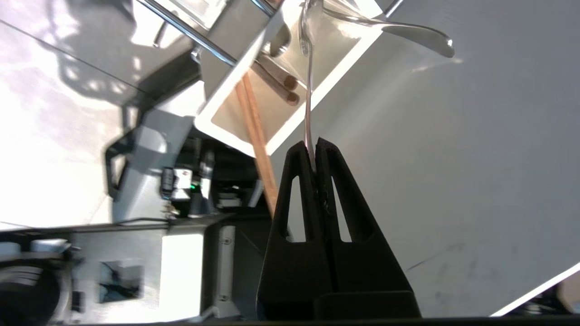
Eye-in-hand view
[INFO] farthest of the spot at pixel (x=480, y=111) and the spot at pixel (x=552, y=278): The spot at pixel (x=480, y=111)
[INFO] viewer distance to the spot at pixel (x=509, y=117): 17 cm
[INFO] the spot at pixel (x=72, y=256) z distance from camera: 38 cm
